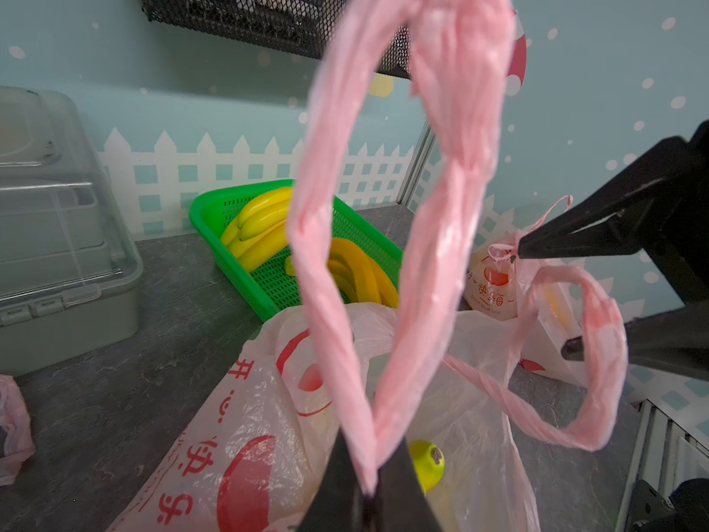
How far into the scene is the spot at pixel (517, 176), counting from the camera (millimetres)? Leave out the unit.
686
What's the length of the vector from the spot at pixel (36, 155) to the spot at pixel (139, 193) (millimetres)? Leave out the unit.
275
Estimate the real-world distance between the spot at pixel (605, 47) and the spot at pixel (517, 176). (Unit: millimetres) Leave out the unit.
258
